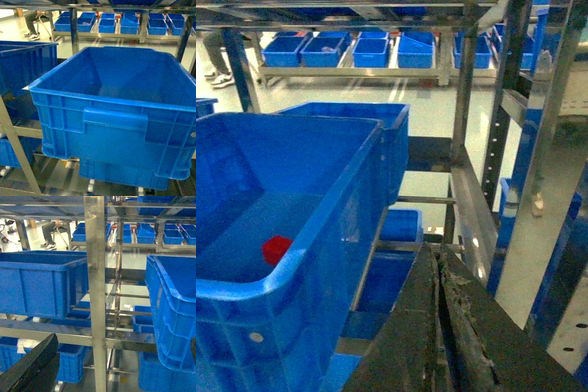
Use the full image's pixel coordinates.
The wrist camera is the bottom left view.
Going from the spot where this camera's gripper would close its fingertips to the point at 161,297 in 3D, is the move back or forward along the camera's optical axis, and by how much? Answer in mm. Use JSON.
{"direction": "forward", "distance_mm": 279}

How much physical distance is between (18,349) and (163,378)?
65.4 cm

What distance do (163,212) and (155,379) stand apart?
2.286 feet

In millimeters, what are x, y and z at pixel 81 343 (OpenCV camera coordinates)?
(-48, 145, 478)

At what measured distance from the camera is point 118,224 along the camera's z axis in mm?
982

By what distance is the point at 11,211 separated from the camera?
0.809 m

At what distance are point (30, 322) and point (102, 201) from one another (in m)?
0.411

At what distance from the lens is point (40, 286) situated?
0.508 metres

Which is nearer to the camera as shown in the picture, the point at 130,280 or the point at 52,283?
the point at 52,283

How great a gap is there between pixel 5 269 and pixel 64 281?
17.8 cm

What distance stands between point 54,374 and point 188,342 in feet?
0.890

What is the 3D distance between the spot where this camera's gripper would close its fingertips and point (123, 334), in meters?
0.375

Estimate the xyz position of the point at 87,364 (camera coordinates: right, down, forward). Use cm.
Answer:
(-5.8, 40.7, 93.7)

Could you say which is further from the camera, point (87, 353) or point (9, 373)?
point (87, 353)

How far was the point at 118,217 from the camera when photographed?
0.814 m

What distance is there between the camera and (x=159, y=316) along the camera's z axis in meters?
0.386

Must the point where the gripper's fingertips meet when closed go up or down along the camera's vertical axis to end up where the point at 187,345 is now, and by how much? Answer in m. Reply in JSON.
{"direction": "down", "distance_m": 0.069}

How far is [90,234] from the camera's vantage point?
33.1cm

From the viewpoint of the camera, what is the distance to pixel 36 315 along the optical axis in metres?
0.545

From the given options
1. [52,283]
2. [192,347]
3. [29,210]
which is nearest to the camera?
[192,347]

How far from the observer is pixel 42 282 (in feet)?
1.648

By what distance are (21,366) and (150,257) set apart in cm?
66.8

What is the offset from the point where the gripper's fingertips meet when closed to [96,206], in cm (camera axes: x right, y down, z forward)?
(-2.0, -18.5, 20.7)

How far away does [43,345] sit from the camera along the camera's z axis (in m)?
0.089

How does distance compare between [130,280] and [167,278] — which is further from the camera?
[130,280]

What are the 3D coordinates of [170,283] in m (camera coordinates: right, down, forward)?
(0.152, -0.022, 0.333)

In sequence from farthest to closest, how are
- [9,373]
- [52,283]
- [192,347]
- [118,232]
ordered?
1. [118,232]
2. [52,283]
3. [192,347]
4. [9,373]
